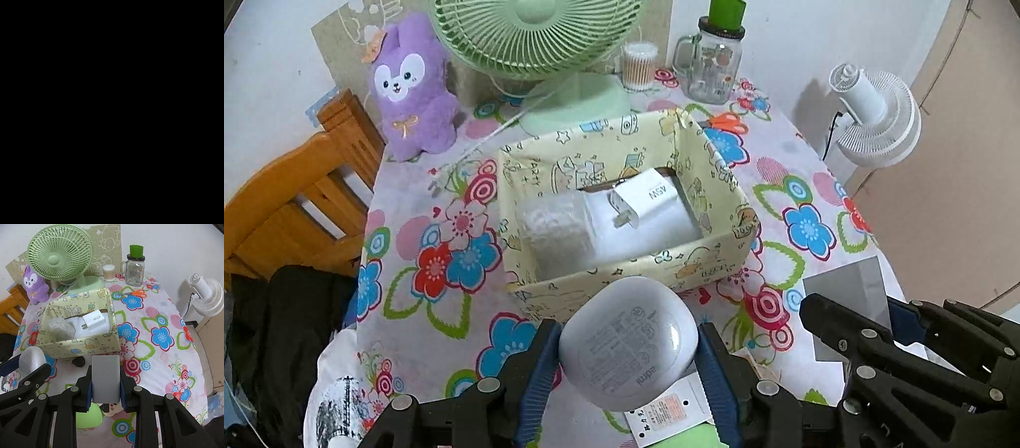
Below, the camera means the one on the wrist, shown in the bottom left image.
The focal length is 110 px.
**I want the one farther from the camera, pixel 58,294 or the flat grey rectangular block at 106,379.
(A) the flat grey rectangular block at 106,379 (B) pixel 58,294**
(B)

**What distance separates pixel 89,292 from the camera?
(A) 28 cm (B) 112 cm (C) 56 cm (D) 226 cm**
(A)

**Distance of pixel 185,372 from the lens?
(A) 25 cm (B) 35 cm**
(A)

**Which is more close to camera, pixel 133,374 or pixel 168,332?
(A) pixel 168,332 (B) pixel 133,374**
(B)

**camera to pixel 144,315 distance pls
(A) 35 cm (B) 61 cm**
(A)

**Report the depth value at pixel 25,397.
(A) 6 cm (B) 12 cm**
(A)

